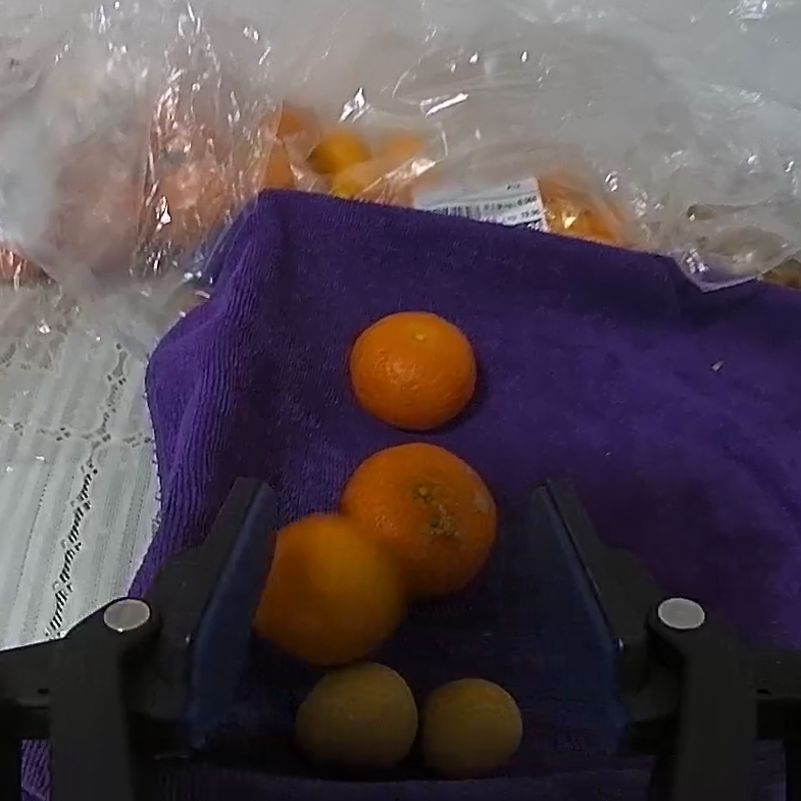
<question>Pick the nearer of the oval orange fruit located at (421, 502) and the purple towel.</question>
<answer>That would be the oval orange fruit.</answer>
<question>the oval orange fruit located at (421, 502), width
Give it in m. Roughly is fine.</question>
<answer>About 0.04 metres, judging by the image.</answer>
